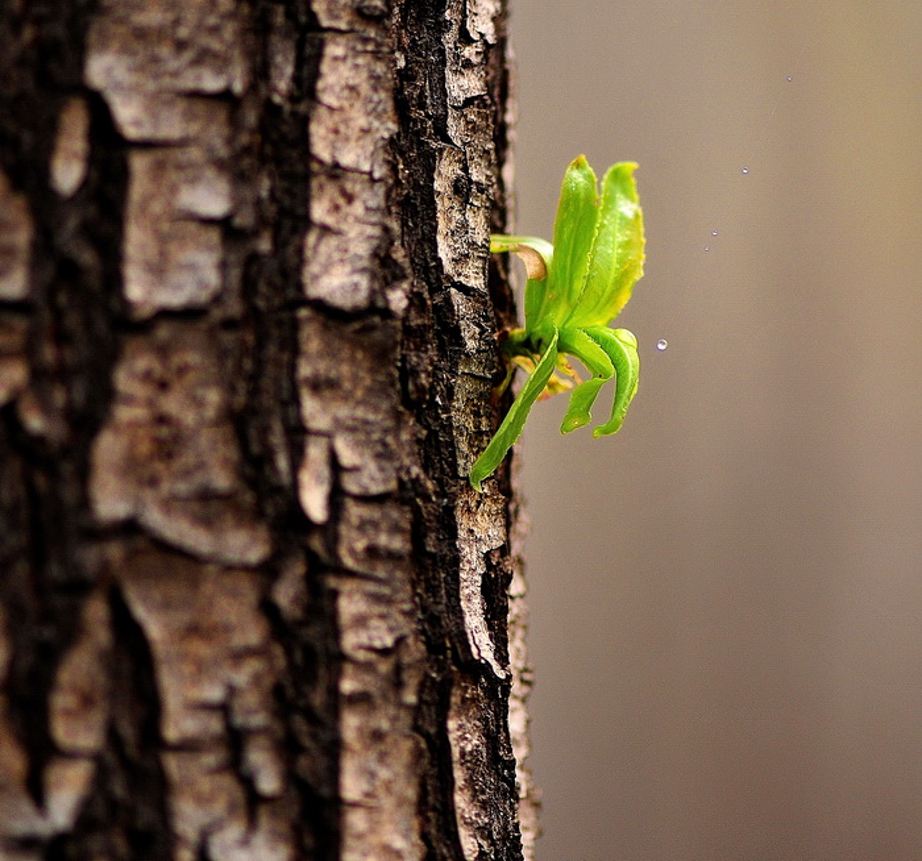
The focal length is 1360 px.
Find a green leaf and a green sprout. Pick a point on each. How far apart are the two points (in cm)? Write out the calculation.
Green leaf: at (570, 240), depth ≈ 19.9 cm
Green sprout: at (576, 306), depth ≈ 19.9 cm
Offset across the image ≈ 1.0 cm
Depth offset = 19.9 − 19.9 = 0.0 cm
Straight-line distance = √(offset across the image² + depth offset²) = √(1.0² + 0.0²) = 1.0 cm
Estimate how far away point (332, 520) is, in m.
0.169
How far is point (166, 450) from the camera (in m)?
0.158
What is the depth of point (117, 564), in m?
0.156
